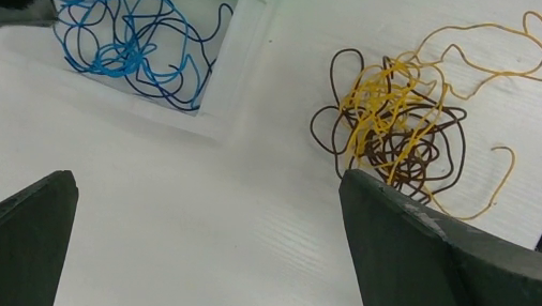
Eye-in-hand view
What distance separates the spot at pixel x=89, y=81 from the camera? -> 0.313 m
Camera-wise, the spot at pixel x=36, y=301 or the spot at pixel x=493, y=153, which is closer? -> the spot at pixel x=36, y=301
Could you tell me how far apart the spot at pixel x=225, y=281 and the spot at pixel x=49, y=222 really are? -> 0.262 m
